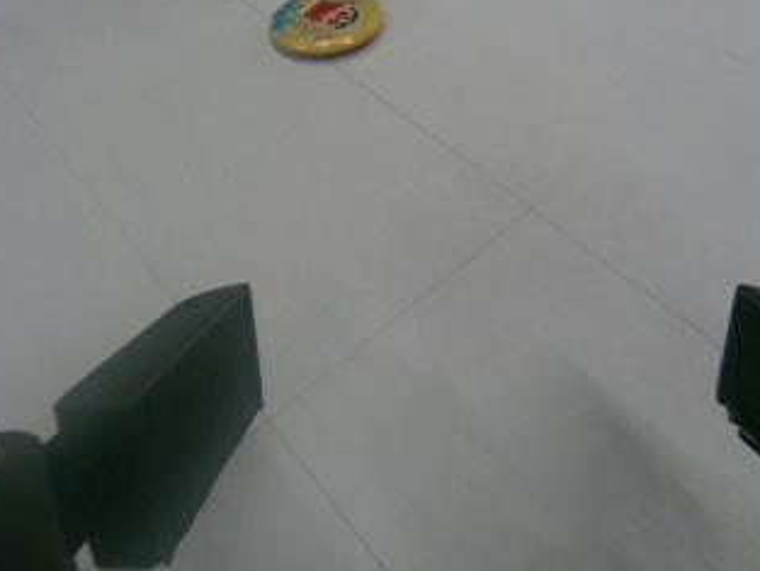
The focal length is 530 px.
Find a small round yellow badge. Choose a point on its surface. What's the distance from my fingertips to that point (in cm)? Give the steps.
Where the fingertips would meet: pixel (482, 309), depth ≈ 11.2 cm
Small round yellow badge: pixel (329, 20), depth ≈ 19.7 cm
Forward = object depth - fingertip depth = 19.7 - 11.2 = 8.5 cm
Right of the fingertips ≈ -5.1 cm
Down from the fingertips ≈ -10.3 cm
Distance = √(forward² + right² + down²) = √(8.5² + (-5.1)² + (-10.3)²) = 14.3 cm
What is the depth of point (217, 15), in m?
0.213
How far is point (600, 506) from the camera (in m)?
0.113
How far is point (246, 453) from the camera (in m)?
0.120
